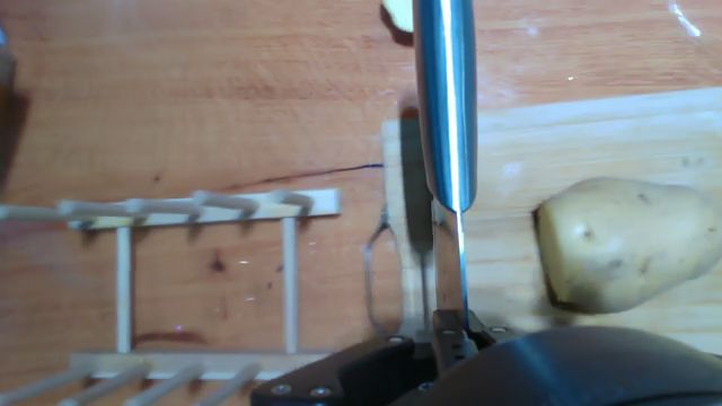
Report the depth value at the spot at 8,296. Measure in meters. Around 0.421 m.
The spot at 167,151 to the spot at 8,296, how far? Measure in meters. ~0.178 m
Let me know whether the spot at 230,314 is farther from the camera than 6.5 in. yes
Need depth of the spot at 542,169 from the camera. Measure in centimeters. Depth: 37.2 cm.
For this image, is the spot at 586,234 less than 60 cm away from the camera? yes
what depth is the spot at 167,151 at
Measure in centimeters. 41.6 cm or so.
